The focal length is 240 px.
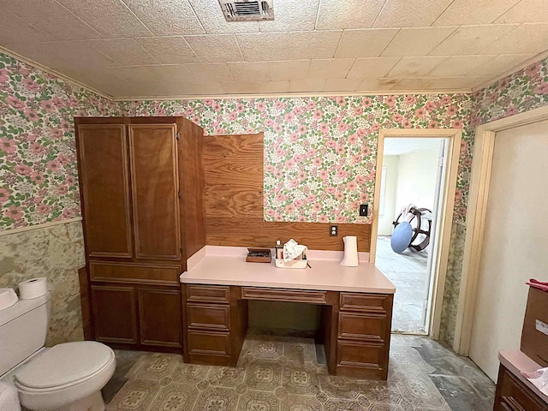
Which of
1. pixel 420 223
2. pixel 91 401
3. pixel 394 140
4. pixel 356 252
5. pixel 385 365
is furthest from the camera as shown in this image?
pixel 420 223

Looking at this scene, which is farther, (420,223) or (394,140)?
(420,223)

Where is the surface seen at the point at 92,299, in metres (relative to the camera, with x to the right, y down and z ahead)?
(-1.61, 0.83, 2.08)

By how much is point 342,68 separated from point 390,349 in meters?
2.47

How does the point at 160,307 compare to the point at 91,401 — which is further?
the point at 160,307

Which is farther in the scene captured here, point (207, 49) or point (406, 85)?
point (406, 85)

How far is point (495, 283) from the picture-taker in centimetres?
185

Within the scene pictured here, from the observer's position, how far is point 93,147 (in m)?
1.92

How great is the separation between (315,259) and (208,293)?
1.05 meters

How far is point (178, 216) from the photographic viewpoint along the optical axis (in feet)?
6.33

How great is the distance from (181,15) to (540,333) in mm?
2321

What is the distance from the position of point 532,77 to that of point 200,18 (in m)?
2.12

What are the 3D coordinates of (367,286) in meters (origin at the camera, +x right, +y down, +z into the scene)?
(0.70, 0.60, 1.76)

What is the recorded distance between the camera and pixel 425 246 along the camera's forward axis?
203 inches

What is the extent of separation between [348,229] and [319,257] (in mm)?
398

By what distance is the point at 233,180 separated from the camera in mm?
2354

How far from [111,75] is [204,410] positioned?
8.39ft

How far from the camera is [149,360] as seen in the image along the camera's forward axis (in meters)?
2.02

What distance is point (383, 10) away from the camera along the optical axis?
3.72 ft

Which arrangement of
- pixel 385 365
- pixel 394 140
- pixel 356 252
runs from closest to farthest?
pixel 385 365, pixel 356 252, pixel 394 140

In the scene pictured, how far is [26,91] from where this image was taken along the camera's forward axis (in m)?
1.61

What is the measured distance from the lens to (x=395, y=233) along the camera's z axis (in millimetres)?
5293

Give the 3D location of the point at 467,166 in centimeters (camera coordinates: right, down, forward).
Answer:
(173, -35, 210)
